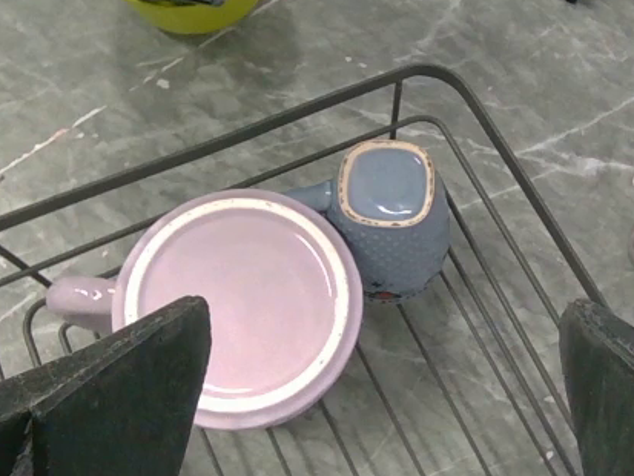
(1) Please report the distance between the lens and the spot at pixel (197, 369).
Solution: 14.6 cm from the camera.
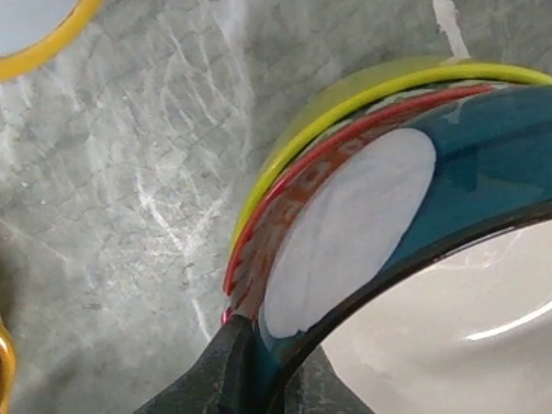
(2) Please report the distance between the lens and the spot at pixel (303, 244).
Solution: 11.2 cm from the camera.
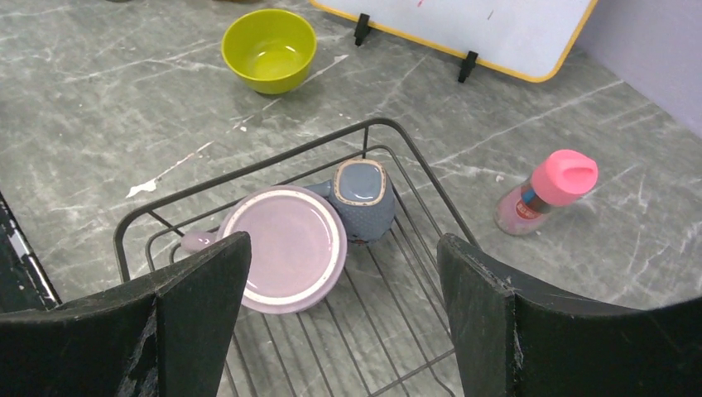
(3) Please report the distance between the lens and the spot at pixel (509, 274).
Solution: 9.6 cm from the camera.
